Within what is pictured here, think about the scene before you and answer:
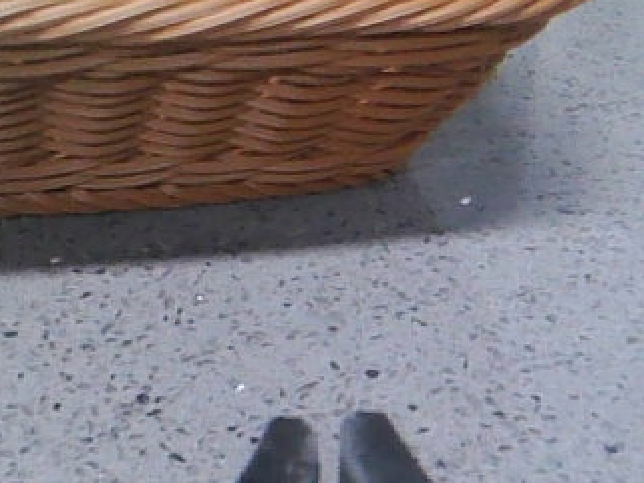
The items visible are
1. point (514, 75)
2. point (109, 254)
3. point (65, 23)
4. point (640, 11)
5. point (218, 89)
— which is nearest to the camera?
point (65, 23)

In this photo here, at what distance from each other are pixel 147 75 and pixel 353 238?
0.068 meters

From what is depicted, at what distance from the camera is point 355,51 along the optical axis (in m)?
0.196

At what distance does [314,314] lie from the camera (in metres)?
0.213

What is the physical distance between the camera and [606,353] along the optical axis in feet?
0.680

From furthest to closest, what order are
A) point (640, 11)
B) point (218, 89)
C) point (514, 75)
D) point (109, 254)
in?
point (640, 11), point (514, 75), point (109, 254), point (218, 89)

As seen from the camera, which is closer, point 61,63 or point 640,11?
point 61,63

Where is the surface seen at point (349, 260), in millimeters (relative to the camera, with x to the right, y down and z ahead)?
(6, 4, 230)

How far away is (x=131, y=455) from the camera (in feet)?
0.584

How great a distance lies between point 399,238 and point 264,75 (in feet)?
0.193

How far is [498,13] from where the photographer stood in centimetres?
19.2

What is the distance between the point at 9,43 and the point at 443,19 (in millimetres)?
80

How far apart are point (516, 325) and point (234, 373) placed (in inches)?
2.44

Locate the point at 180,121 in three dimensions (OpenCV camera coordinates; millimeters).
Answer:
(-30, -25, 208)

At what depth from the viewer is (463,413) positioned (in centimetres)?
19.1

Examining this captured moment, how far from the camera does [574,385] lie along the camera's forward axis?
19.9 centimetres

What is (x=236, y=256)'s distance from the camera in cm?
22.9

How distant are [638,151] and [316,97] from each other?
0.114 metres

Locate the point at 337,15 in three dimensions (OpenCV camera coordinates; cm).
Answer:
(0.3, -4.2, 18.4)

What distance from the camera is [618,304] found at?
0.724ft

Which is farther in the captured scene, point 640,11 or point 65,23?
point 640,11

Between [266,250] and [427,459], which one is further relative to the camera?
[266,250]
